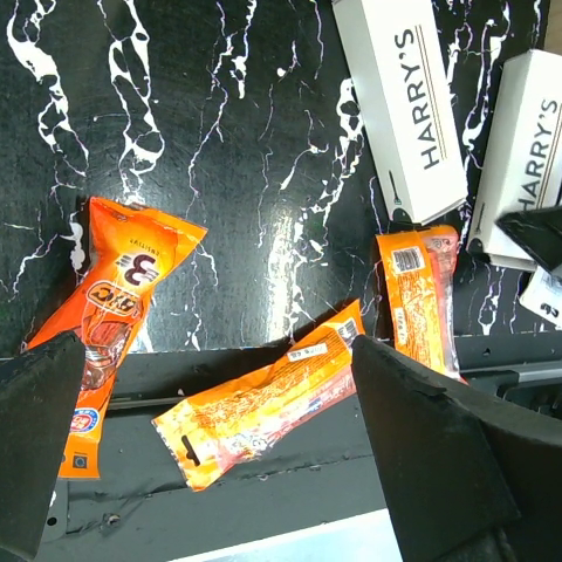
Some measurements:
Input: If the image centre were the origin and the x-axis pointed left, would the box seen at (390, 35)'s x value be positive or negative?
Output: Negative.
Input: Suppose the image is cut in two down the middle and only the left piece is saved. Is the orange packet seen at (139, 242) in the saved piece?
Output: Yes.
